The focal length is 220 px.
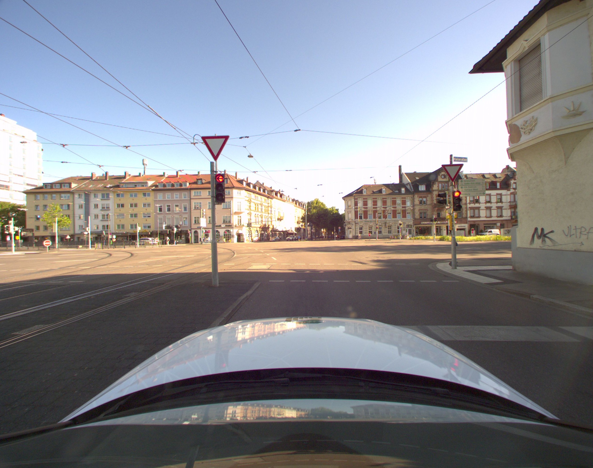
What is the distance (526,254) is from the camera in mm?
7219

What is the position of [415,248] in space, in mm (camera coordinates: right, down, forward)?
(9678, 1351, 18662)

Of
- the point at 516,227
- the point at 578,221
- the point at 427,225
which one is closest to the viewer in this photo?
the point at 578,221

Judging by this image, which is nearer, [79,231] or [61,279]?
[61,279]

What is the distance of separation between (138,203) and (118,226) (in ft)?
26.4

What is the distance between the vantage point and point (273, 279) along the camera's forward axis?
7.35 metres

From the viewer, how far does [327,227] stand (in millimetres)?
78784

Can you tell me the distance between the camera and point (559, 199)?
20.7ft

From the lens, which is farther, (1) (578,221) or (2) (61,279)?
(2) (61,279)

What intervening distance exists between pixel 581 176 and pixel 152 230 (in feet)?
230

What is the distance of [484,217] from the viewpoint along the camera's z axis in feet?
187

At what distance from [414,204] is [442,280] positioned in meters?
56.7

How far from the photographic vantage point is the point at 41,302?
5005 mm

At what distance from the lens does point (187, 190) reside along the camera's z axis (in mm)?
58235

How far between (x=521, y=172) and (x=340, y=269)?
688 cm

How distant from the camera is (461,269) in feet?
28.3

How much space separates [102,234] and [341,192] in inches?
2579

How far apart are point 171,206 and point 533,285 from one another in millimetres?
66529

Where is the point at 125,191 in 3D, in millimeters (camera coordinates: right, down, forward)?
(-46164, -10771, 58421)

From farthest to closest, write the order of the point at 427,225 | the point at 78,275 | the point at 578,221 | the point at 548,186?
the point at 427,225
the point at 78,275
the point at 548,186
the point at 578,221

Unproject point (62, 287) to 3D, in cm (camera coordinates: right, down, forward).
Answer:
(-693, 158, 646)

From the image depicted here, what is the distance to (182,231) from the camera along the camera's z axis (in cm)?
5704

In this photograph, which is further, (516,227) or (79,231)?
(79,231)
